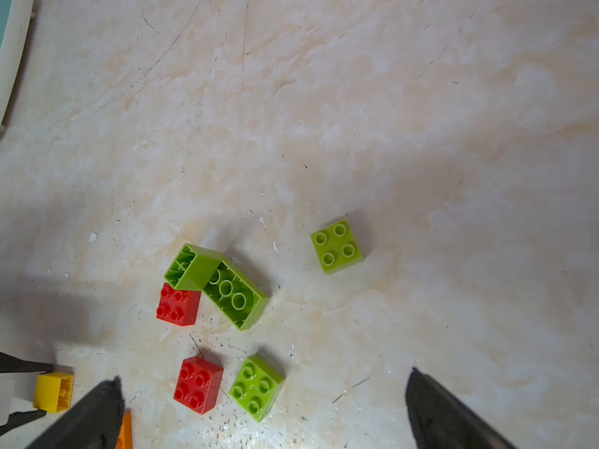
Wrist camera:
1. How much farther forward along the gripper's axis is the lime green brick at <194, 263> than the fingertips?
13.5 cm
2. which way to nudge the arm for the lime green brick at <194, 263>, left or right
Left
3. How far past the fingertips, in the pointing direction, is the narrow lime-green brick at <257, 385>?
9.3 cm
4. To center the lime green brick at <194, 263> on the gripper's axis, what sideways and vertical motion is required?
Left 5.6 cm, then down 4.4 cm
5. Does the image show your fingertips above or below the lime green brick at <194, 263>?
Below
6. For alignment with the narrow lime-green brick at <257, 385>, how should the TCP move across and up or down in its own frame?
Left 0.6 cm, then down 12.0 cm
